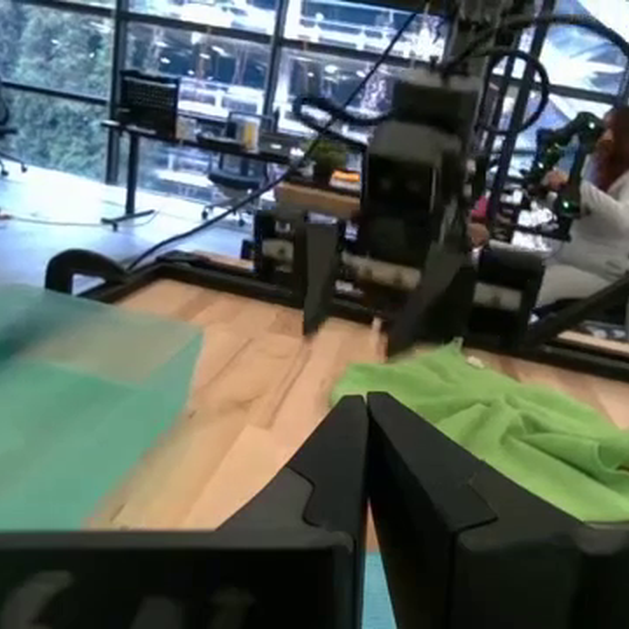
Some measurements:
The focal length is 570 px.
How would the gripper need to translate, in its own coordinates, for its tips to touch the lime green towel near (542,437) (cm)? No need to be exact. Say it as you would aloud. Eighteen centimetres to the right, nineteen centimetres down, thirty-one centimetres forward
